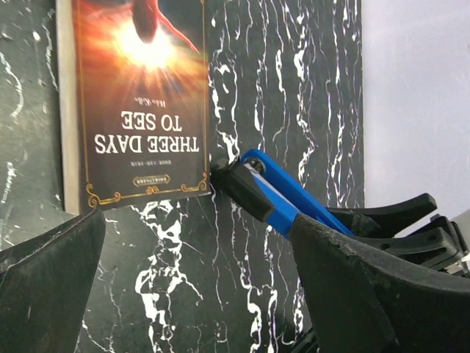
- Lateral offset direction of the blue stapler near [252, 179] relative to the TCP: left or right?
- right
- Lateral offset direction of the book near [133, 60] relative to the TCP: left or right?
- left
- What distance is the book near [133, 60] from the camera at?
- about 254 mm
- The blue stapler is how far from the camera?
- about 310 mm
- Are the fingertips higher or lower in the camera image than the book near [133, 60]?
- lower
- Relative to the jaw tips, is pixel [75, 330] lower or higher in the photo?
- lower
